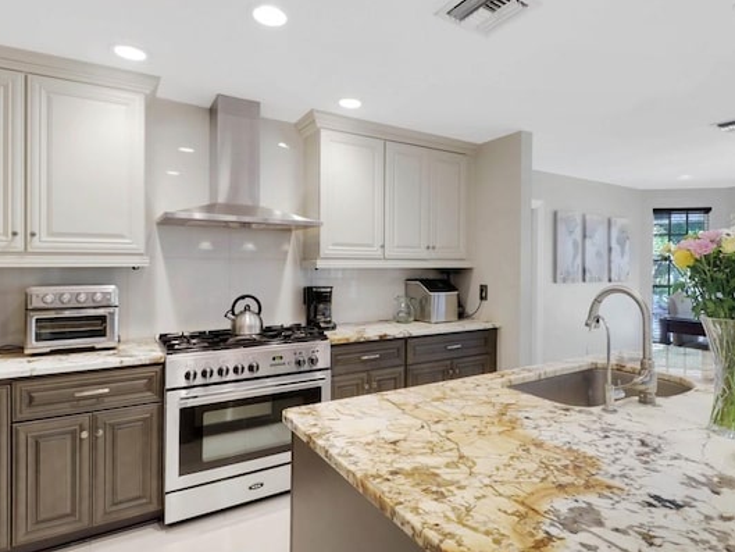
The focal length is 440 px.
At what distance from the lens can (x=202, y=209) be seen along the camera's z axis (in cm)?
265

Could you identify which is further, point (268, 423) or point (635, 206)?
point (635, 206)

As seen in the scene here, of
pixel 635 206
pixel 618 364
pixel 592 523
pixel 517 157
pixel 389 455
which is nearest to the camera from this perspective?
pixel 592 523

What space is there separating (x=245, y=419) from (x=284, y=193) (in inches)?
62.0

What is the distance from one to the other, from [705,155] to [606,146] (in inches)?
40.6

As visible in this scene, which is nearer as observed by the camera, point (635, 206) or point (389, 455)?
point (389, 455)

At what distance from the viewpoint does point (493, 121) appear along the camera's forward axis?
10.2 feet

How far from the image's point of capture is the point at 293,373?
2.59 meters

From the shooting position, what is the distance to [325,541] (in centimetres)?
119

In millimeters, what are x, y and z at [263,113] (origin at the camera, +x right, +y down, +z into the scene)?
(-704, -1103, 3051)

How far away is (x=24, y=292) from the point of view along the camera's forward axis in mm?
2482

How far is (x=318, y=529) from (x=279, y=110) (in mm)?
2564

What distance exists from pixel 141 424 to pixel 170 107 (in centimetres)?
190

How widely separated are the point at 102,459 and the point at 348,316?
1.80 metres

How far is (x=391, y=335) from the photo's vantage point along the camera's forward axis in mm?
2906

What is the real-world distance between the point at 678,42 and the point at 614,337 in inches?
164

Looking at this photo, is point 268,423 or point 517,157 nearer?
point 268,423

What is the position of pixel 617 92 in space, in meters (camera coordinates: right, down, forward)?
(1.50, -1.10, 2.60)

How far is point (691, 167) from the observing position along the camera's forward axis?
14.4ft

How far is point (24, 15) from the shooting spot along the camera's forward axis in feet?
6.34

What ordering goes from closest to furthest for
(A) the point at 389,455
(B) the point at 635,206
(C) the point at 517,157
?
1. (A) the point at 389,455
2. (C) the point at 517,157
3. (B) the point at 635,206

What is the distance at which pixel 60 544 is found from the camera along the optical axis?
6.99 ft

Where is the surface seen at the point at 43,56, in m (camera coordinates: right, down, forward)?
(-1.58, -1.07, 2.25)
